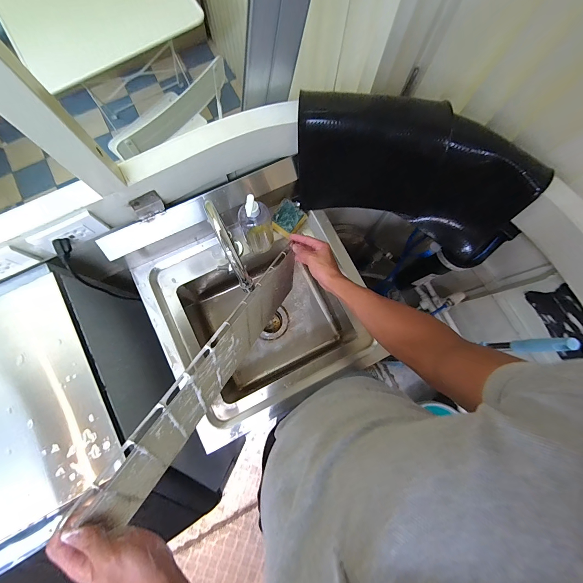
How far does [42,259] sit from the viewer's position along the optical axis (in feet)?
1.933

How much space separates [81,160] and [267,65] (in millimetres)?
360

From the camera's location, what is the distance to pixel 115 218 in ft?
1.944

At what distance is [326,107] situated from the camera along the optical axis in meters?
0.553

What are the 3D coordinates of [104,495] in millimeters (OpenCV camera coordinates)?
(-220, 240, 340)

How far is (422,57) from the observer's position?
724 millimetres

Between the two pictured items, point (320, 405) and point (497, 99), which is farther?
point (497, 99)

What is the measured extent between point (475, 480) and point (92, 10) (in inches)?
66.99

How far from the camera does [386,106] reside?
0.541 metres

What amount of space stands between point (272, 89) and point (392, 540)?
68.8 centimetres

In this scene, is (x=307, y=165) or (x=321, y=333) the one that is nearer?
(x=307, y=165)

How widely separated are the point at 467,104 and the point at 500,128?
0.104 meters

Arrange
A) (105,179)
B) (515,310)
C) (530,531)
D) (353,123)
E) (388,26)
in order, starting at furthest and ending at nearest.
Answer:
1. (515,310)
2. (388,26)
3. (353,123)
4. (105,179)
5. (530,531)

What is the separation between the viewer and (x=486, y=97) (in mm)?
681

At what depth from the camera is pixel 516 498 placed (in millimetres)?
157

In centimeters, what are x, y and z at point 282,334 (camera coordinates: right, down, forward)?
(-2.7, 13.1, 87.9)

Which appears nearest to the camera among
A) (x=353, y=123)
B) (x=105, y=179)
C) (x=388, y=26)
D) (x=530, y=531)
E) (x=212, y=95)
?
(x=530, y=531)

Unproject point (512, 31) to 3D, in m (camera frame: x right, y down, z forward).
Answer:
(0.439, -0.515, 0.574)

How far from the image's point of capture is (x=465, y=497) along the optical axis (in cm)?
17.0

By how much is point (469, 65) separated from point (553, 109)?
21.4cm

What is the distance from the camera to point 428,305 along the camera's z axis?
1.099m

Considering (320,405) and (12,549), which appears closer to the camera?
(320,405)

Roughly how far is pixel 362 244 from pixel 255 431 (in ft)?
3.274
